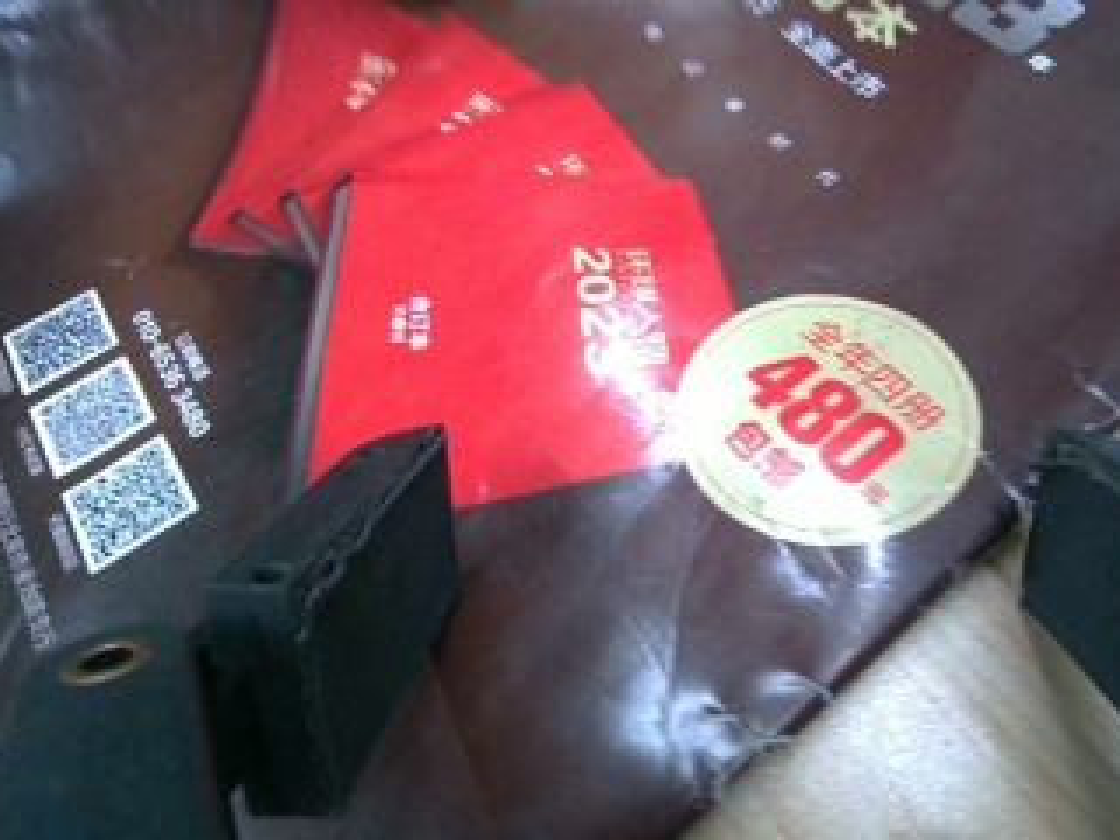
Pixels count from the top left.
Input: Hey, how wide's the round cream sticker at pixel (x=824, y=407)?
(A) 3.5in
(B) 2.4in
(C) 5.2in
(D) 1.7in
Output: (D)
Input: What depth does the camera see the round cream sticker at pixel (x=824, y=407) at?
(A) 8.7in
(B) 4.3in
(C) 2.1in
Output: (B)
